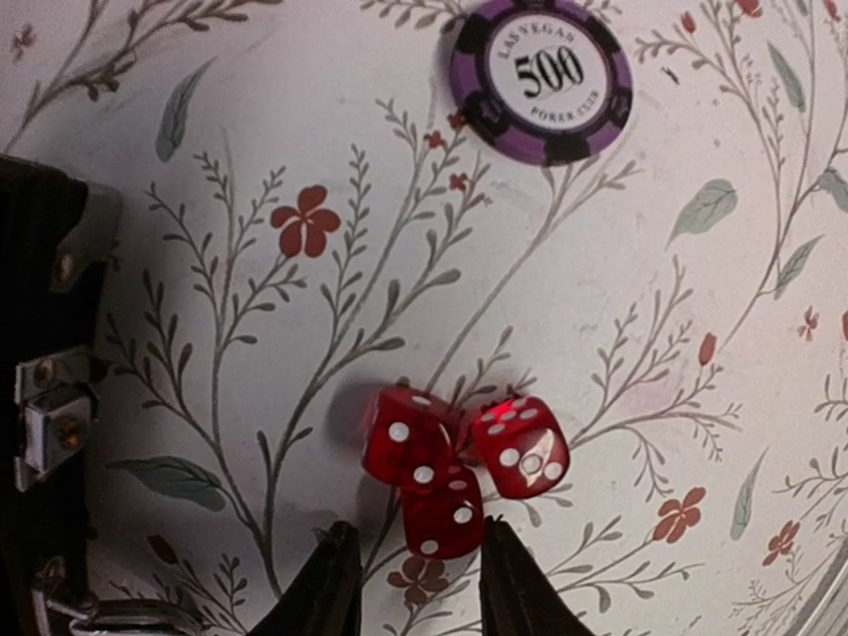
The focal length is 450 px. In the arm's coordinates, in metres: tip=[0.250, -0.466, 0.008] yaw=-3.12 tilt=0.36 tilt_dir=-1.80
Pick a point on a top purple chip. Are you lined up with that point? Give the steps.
Top purple chip: at (539, 69)
Going straight down, the gripper lands at: (421, 540)
Offset right in the picture: about 0.024 m
Offset up in the picture: about 0.102 m
Picture right, in the arm's axes = (cos(yaw), sin(yaw)) = (cos(-3.12), sin(-3.12)) = (-1.000, -0.022)
Picture up, in the arm's axes = (-sin(yaw), cos(yaw)) = (0.022, -1.000)
Move = offset right * picture right + offset up * picture up = 0.024 * (-1.000, -0.022) + 0.102 * (0.022, -1.000) = (-0.022, -0.103) m
Goal = tip + move = (0.250, -0.466) + (-0.022, -0.103) = (0.228, -0.569) m
Length of the move = sqrt((-0.022)^2 + (-0.103)^2) = 0.105 m
Lined up (within 0.02 m)? 0.105 >= 0.02, so no
